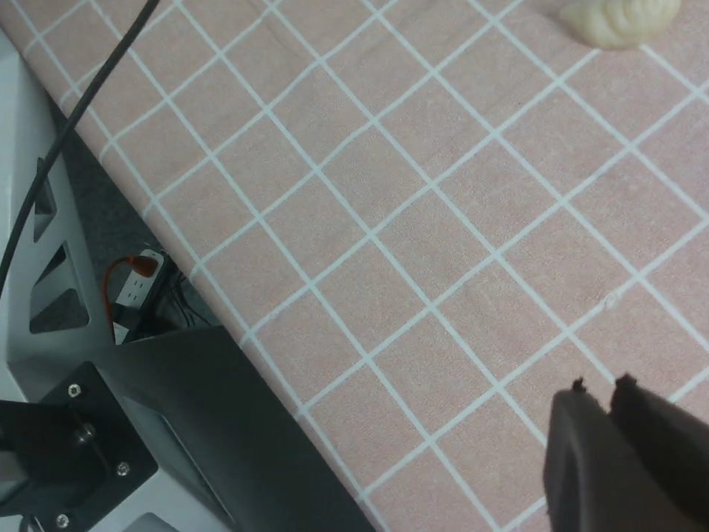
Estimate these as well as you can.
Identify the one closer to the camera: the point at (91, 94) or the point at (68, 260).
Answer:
The point at (91, 94) sits closer.
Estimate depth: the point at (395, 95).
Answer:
35.5 cm from the camera.
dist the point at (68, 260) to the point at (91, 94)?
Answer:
Estimated: 18.1 cm.
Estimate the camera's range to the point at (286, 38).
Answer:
Looks like 37.9 cm.
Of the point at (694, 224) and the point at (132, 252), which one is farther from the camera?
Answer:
The point at (132, 252).
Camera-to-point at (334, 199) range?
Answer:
Looks like 34.7 cm.
